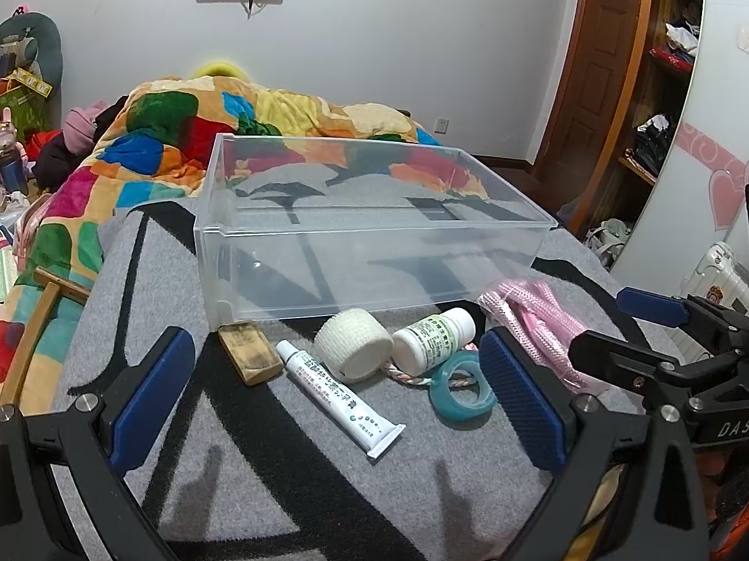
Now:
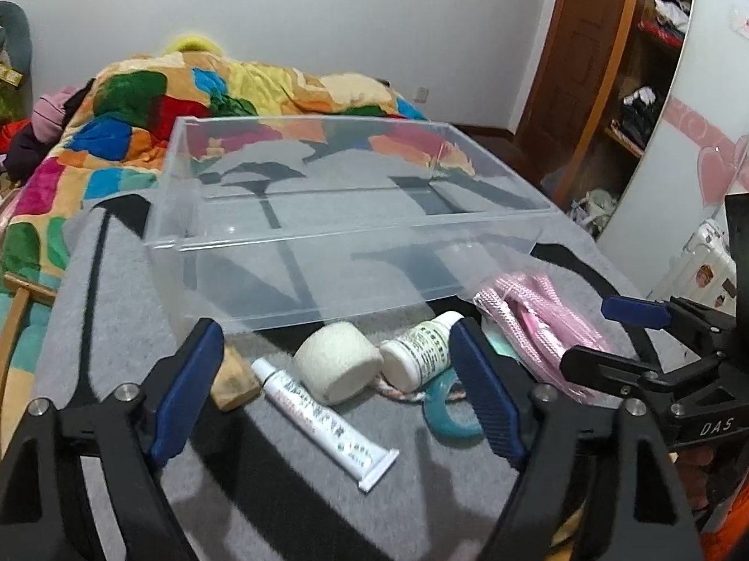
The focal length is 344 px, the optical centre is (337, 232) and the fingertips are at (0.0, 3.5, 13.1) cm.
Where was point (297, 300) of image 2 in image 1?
[318, 296]
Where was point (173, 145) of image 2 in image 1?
[214, 154]
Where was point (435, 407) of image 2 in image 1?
[439, 392]
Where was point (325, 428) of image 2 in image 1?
[340, 401]
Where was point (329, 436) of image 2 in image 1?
[343, 408]
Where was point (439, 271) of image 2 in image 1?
[448, 278]
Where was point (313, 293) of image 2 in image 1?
[332, 291]
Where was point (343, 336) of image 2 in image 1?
[359, 318]
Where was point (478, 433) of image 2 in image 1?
[479, 416]
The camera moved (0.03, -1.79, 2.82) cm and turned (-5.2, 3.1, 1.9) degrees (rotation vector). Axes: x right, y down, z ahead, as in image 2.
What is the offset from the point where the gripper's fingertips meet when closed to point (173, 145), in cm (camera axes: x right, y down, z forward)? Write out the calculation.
Match in image 1: (214, 154)
Lens distortion: too large to triangulate
Depth by eye ≈ 20.1 cm
Right of the camera ≈ -10.7 cm
Down from the camera ≈ -5.7 cm
Offset = (right, down, depth) - fingertips = (-10.7, -5.7, 20.1) - (0.0, 3.5, 13.1) = (-10.7, -9.2, 7.0) cm
Between the fingers? no
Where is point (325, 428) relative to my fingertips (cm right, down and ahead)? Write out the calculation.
Match in image 1: (340, 401)
Lens distortion: too large to triangulate
Depth by eye ≈ 13.7 cm
Right of the camera ≈ -0.5 cm
Down from the camera ≈ 8.8 cm
Offset = (right, down, depth) - fingertips = (-0.5, 8.8, 13.7) - (0.0, 3.5, 13.1) = (-0.5, 5.3, 0.6) cm
Between the fingers? no
